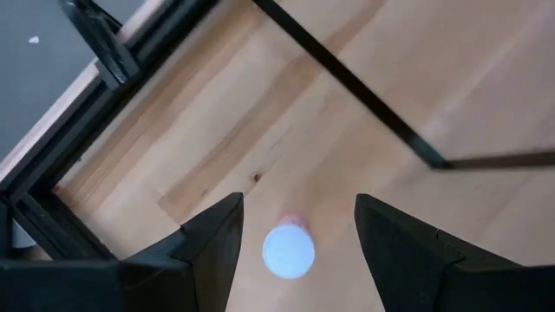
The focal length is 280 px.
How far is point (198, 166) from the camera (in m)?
0.208
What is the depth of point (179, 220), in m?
0.208
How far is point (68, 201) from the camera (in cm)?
21.4
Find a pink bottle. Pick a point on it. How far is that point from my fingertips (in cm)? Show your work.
Where the fingertips would meet: pixel (305, 207), depth ≈ 11.0 cm
Pink bottle: pixel (288, 251), depth ≈ 14.0 cm
Forward = object depth − fingertip depth = 14.0 − 11.0 = 3.0 cm
Right of the fingertips ≈ -0.6 cm
Down from the fingertips ≈ 2.8 cm
Total distance = √(forward² + right² + down²) = √(3.0² + (-0.6)² + 2.8²) = 4.1 cm
